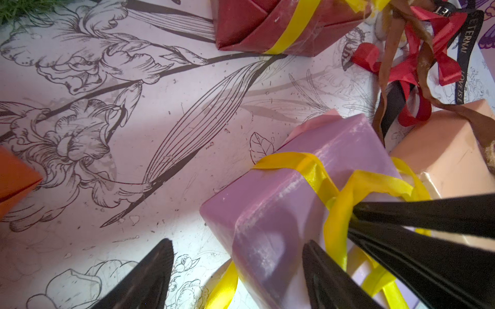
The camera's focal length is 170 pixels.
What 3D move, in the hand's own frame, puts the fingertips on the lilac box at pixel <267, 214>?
Right: 0.6 inches, up: 0.6 inches, forward: 0.4 inches

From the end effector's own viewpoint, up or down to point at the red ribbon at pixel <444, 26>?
Up

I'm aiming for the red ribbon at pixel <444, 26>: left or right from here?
Right

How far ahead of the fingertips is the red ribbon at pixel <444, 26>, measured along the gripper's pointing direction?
10.4 inches

